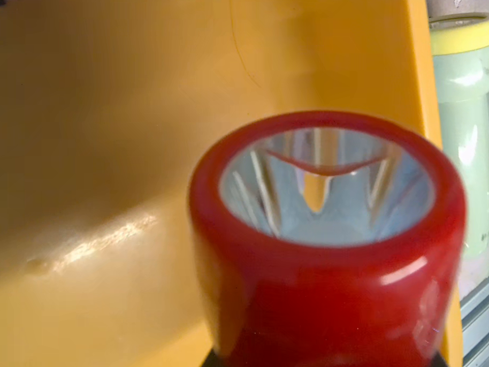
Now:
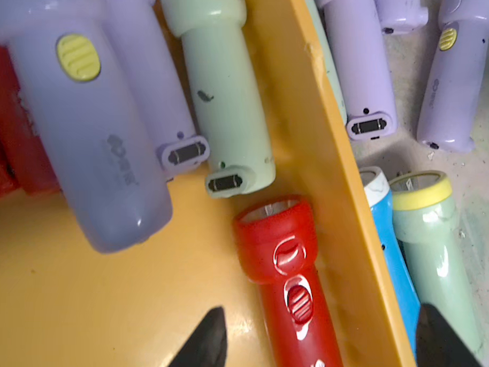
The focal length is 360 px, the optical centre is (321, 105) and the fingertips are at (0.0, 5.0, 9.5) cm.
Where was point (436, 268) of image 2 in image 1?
[461, 139]
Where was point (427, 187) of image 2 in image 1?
[471, 26]
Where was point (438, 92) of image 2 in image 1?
out of view
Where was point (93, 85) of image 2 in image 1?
out of view
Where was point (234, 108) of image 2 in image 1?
out of view
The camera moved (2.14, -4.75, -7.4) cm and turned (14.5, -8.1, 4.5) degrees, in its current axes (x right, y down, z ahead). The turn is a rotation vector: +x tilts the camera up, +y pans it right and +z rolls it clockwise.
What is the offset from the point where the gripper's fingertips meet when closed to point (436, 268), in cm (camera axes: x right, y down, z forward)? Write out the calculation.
Same point in image 1: (461, 139)
Lens distortion: small
Corrected for the turn = (461, 139) rotated by (-14.5, 8.1, -4.5) degrees = (540, 226)
Parallax in x = 540 - 436 = 104 px
Pixels from centre = 540 - 321 = 219 px
Depth = (focal length * move right - pixels from centre * move ahead) / parallax = (360 * 2.14 - 219 * (-7.4)) / 104 = (770.4 - (-1620.6)) / 104 = 2391 / 104 = 23.0 cm
Right of the camera ≈ 7.3 cm
Down from the camera ≈ 9.7 cm
From the fingertips = (right, down, depth) - fingertips = (7.3, 9.7, 23.0) - (0.0, 5.0, 9.5) = (7.3, 4.7, 13.5) cm
Between the fingers? no
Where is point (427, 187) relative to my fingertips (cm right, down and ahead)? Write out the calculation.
Same point in image 1: (471, 26)
Lens distortion: small
Corrected for the turn = (471, 26) rotated by (-14.5, 8.1, -4.5) degrees = (526, 102)
Parallax in x = 526 - 427 = 99 px
Pixels from centre = 526 - 321 = 205 px
Depth = (focal length * move right - pixels from centre * move ahead) / parallax = (360 * 2.14 - 205 * (-7.4)) / 99 = (770.4 - (-1517)) / 99 = 2287.4 / 99 = 23.1 cm
Right of the camera ≈ 6.8 cm
Down from the camera ≈ 4.9 cm
From the fingertips = (right, down, depth) - fingertips = (6.8, 4.9, 23.1) - (0.0, 5.0, 9.5) = (6.8, -0.1, 13.6) cm
Between the fingers? no
